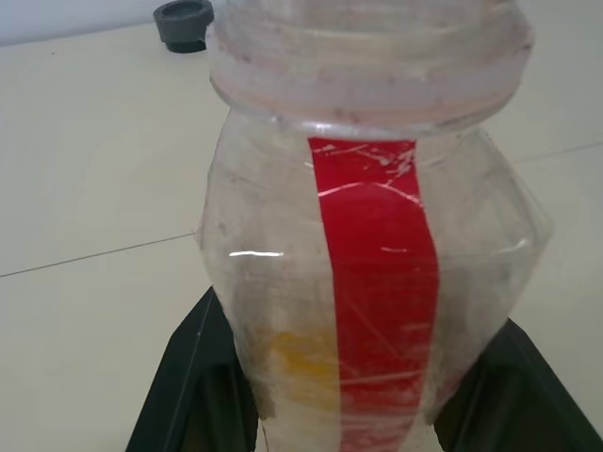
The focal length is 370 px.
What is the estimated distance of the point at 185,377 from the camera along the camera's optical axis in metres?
0.059

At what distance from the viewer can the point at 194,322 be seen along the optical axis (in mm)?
69

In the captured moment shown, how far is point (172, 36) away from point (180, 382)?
34.1 cm

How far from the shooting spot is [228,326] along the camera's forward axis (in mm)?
67

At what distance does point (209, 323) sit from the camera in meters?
0.068

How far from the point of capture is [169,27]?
12.68 inches

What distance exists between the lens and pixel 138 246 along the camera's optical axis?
18.5 centimetres

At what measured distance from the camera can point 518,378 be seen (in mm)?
63

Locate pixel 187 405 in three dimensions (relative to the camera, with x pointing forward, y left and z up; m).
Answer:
(0.056, 0.017, -0.027)

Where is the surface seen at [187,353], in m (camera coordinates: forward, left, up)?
(0.063, 0.019, -0.022)

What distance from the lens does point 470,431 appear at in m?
0.067

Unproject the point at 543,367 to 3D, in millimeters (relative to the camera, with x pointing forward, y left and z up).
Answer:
(63, -42, -24)

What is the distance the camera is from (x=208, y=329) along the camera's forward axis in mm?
67
